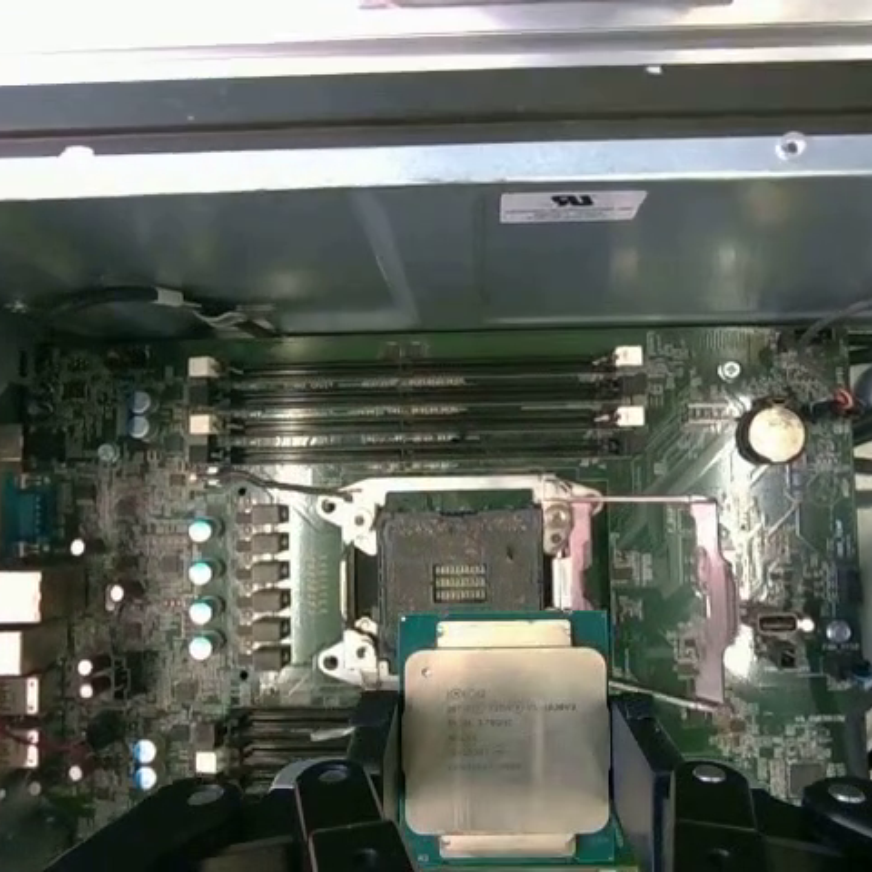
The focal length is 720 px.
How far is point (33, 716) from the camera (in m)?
0.246
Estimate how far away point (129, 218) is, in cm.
15.5
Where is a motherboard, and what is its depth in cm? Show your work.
Location: (255, 500)
Edge pixels: (39, 592), (854, 549)
Size in pixels = √((854 - 39)² + (592 - 549)²) = 816 px
Actual size ≈ 28.3 cm
Depth = focal length · actual size / size in pixels = 720 · 28.3 / 816 = 25.0 cm
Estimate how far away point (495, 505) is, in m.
0.259
